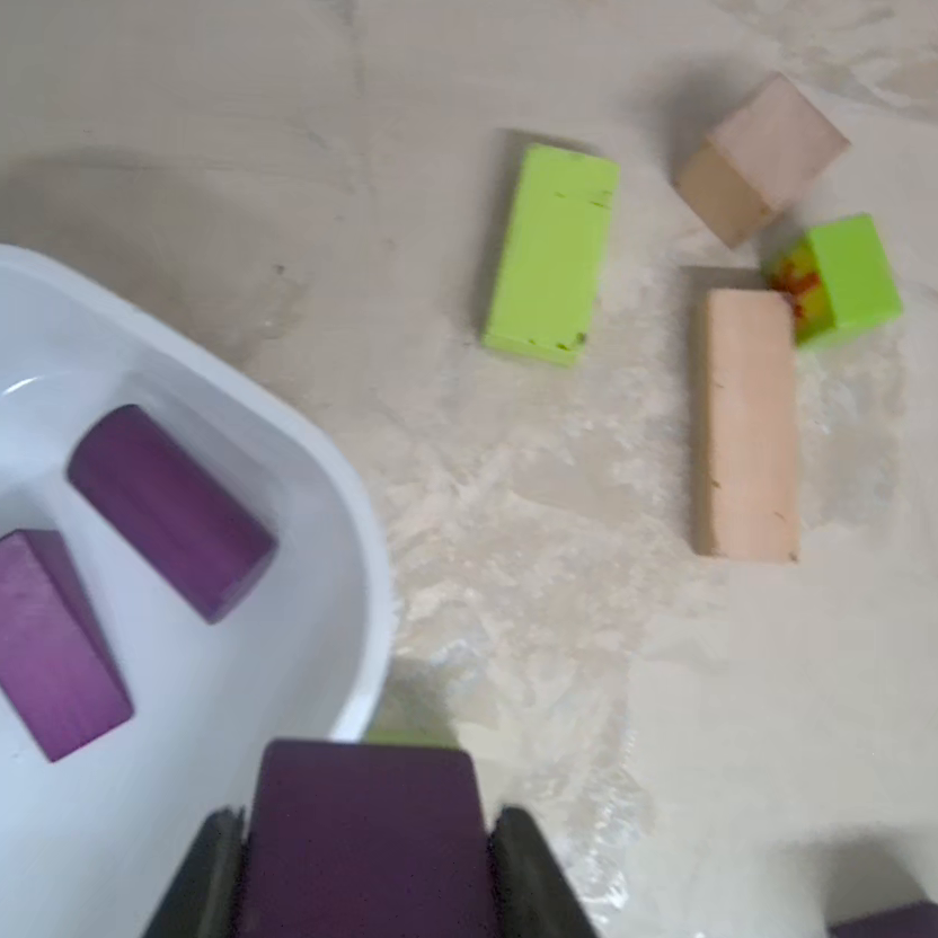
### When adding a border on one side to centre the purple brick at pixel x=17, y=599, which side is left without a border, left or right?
Right

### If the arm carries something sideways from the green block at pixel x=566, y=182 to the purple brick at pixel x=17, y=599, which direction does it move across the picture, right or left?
Left

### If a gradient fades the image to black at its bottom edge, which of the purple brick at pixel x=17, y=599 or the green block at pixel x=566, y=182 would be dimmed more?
The purple brick

